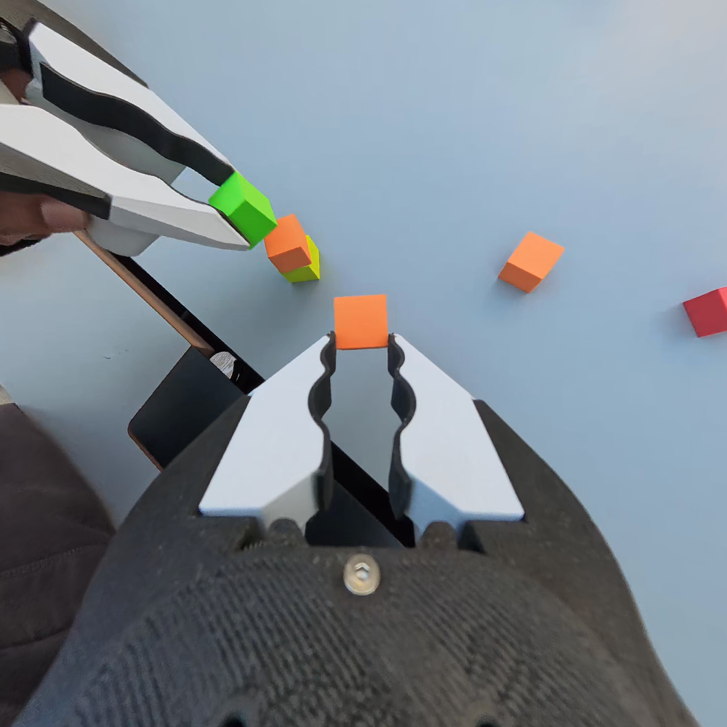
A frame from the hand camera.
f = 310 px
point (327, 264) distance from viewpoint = 0.254 meters.
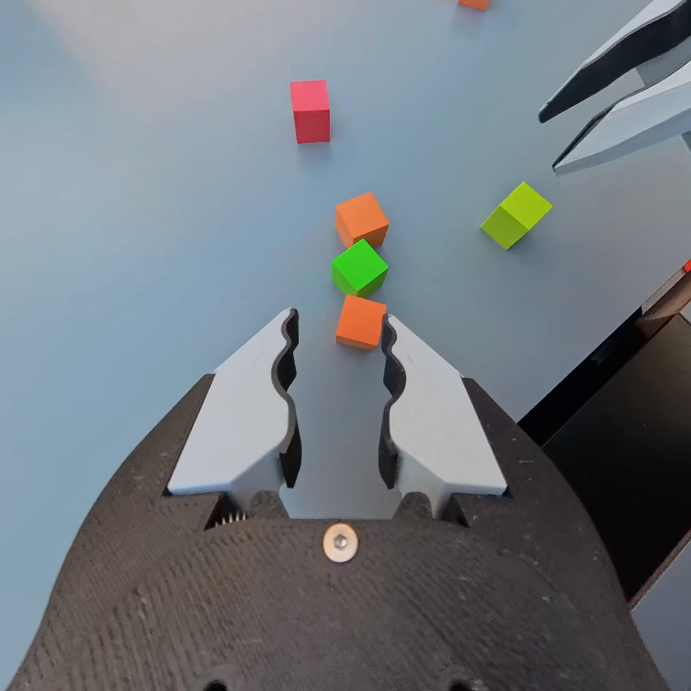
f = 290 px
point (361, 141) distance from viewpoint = 0.223 meters.
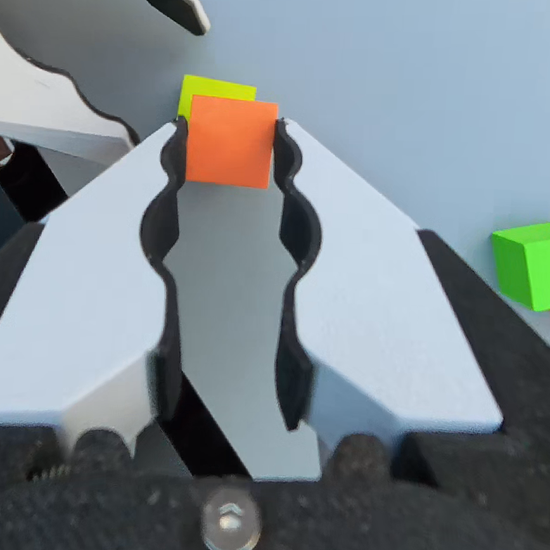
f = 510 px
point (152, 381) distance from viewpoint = 0.074 meters.
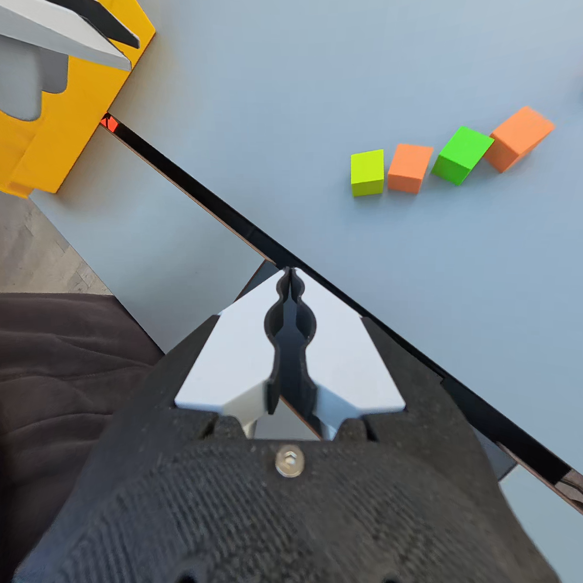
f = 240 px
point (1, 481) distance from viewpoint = 0.143 meters.
